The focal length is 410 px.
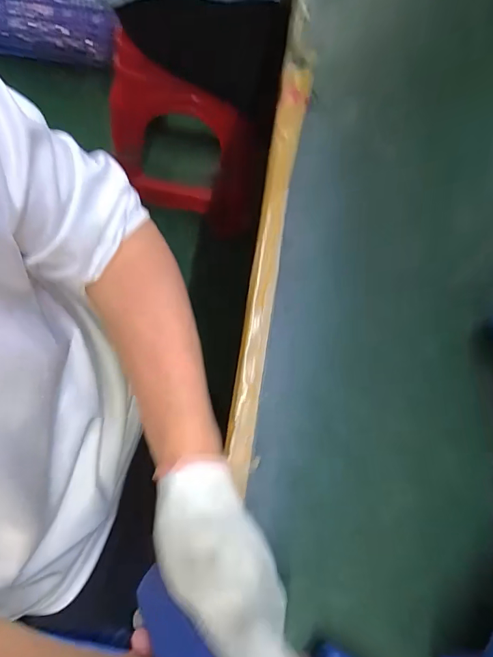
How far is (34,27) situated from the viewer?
1190mm

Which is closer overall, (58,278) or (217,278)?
(58,278)

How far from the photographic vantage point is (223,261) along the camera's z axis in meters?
1.238

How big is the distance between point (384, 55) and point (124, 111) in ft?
1.658

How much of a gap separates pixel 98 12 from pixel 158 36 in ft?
2.011

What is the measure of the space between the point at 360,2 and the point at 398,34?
3.37 inches

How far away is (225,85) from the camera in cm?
82.1

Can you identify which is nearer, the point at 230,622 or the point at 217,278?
the point at 230,622

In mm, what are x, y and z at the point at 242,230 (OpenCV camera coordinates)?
(-28, -270, 1176)

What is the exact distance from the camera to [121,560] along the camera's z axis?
396 millimetres

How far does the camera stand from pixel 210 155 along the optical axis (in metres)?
1.198

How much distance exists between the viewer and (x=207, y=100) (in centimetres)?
82.9

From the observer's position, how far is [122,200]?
0.286m

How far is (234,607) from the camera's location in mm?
187

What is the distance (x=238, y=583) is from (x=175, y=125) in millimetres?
1215

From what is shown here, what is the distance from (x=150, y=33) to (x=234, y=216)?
512 mm

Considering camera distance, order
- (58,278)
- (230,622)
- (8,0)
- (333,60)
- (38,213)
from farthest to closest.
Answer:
(8,0) > (333,60) > (58,278) > (38,213) > (230,622)

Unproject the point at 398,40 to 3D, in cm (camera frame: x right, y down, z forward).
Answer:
(23.4, -46.5, 73.0)

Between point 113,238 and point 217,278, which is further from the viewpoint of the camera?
point 217,278

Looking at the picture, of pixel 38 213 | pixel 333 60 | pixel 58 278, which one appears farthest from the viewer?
pixel 333 60

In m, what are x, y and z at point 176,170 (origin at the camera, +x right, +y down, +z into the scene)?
(-0.224, -0.464, 1.221)

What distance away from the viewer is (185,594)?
19.3cm

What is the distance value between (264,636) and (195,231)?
43.54 inches
